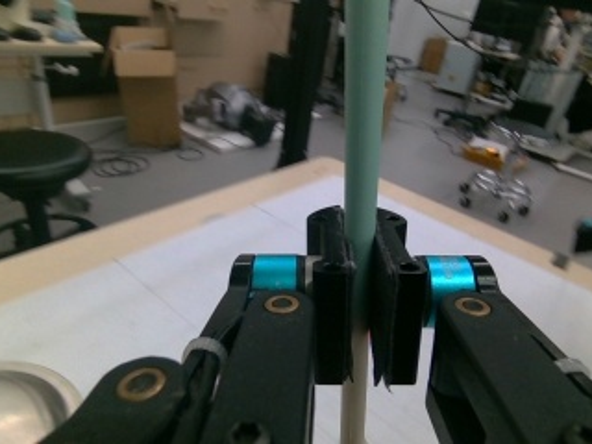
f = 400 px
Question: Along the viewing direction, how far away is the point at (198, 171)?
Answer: 211 cm

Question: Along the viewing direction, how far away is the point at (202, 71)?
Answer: 281 cm

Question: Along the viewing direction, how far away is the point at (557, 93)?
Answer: 305 cm

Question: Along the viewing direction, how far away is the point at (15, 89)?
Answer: 166 cm

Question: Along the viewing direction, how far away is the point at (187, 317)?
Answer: 37 cm

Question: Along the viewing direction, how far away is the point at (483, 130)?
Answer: 329 cm

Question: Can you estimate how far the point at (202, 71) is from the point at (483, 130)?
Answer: 229 cm

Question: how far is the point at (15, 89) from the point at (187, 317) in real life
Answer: 176 cm

